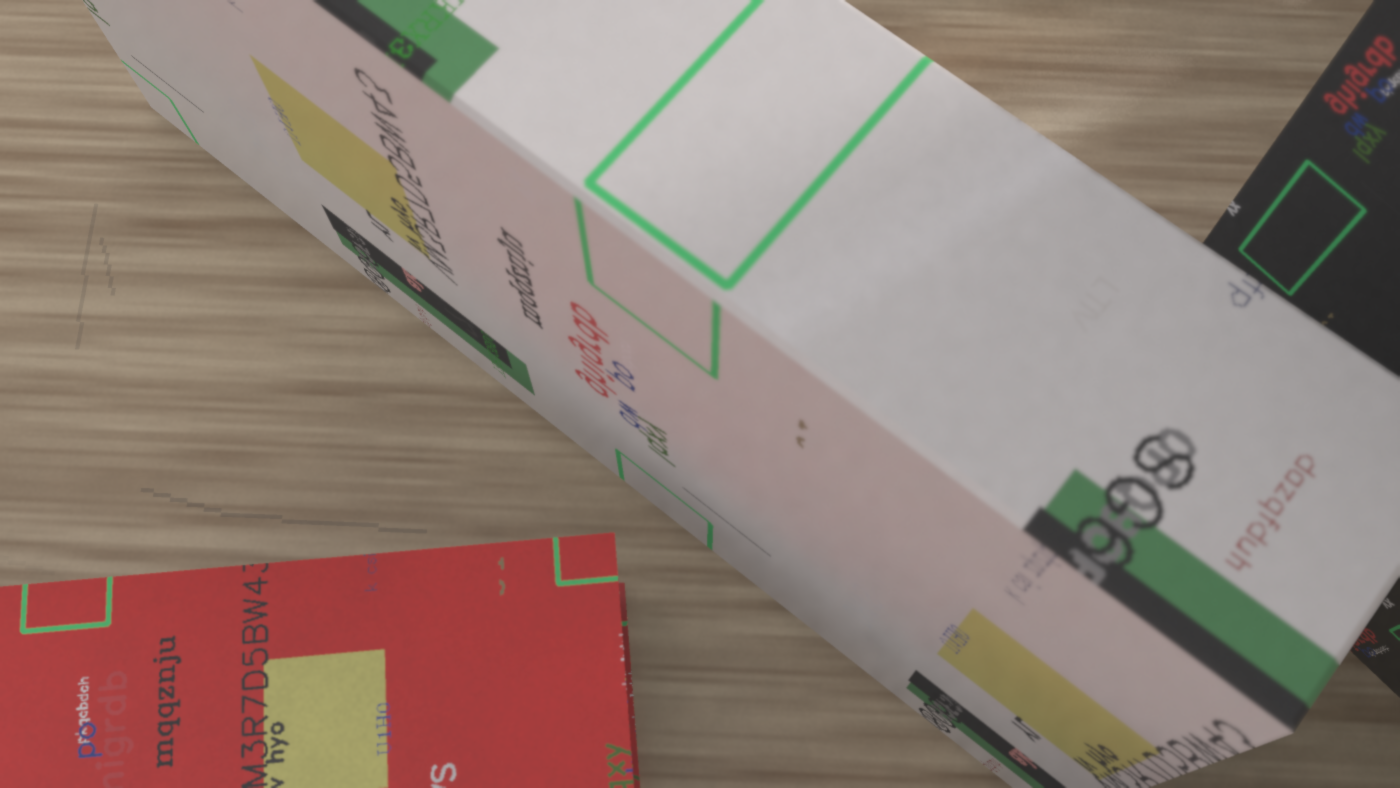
Prompt: Please compute the straight-line distance between the surface at (905,146) and the surface at (709,585). Tell me briefly.
Response: Estimated: 4.1 inches.

Prompt: Please compute the straight-line distance between the surface at (1169,379) and the surface at (142,256). Tell me briefly.
Response: Estimated: 7.2 inches.

Prompt: Please compute the straight-line distance between the surface at (397,763) and the surface at (871,575). Tell me briefly.
Response: Estimated: 2.7 inches.

Prompt: Camera distance of the surface at (397,763)? Tell me briefly.
Response: Looks like 8.1 inches.

Prompt: How far is the surface at (905,146) from me, looking through this camera? Tell me briefly.
Response: I'd estimate 6.3 inches.

Prompt: camera to the surface at (142,256) distance pls
Tell me briefly.
Response: Somewhere near 10.5 inches.

